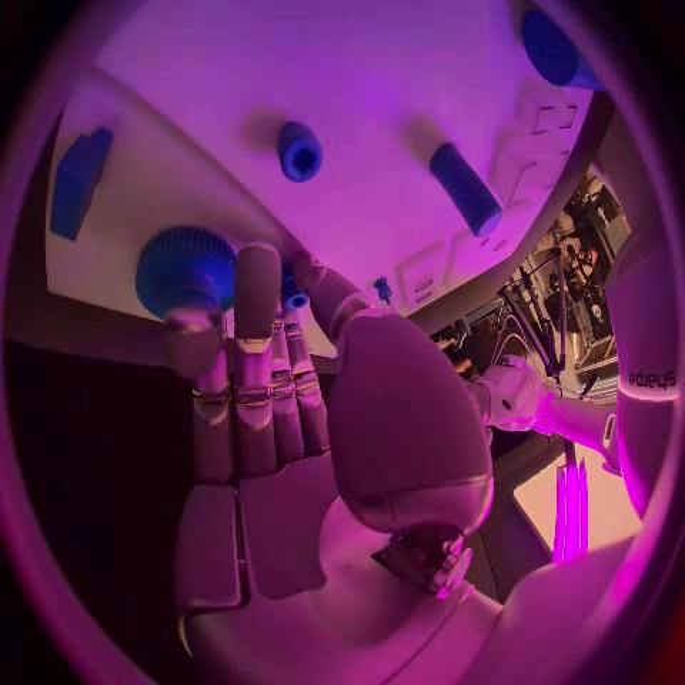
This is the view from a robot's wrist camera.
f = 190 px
Say the depth of the short blue peg at (468, 187). Measure in centimeters. Just the number.

6.0

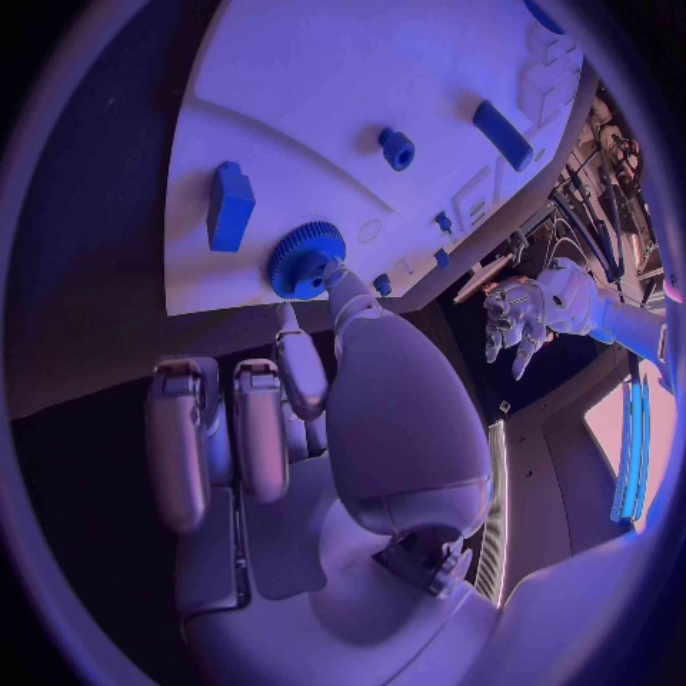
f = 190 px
Say the depth of the blue block at (229, 205). Measure in centimeters. Just the number.

5.1

